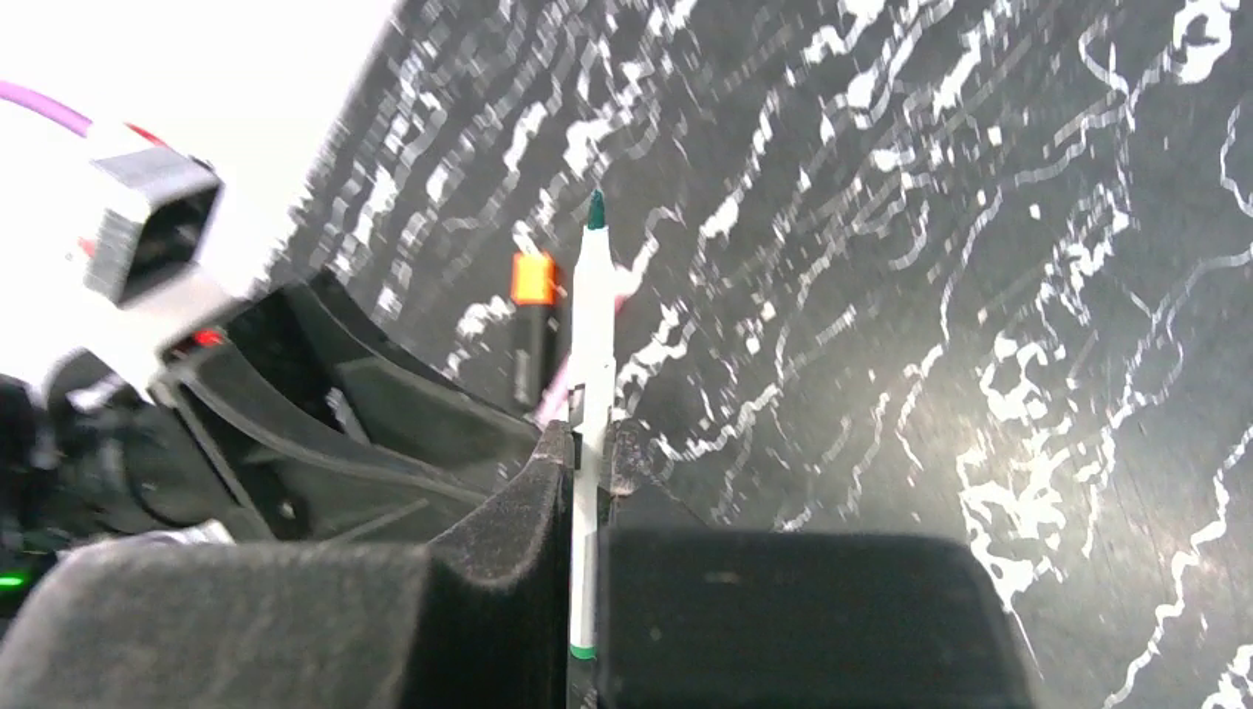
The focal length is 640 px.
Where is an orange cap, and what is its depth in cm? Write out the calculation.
Position in the image: (532, 265)
Edges: (533, 302), (535, 254)
Apparent size = sqrt((535 - 533)**2 + (302 - 254)**2) = 48 px
True size ~ 3.4 cm
Depth = focal length * true size / apparent size = 640 * 3.4 / 48 = 45.3 cm
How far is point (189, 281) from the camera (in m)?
0.228
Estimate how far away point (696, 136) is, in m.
0.421
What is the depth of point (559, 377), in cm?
42.7
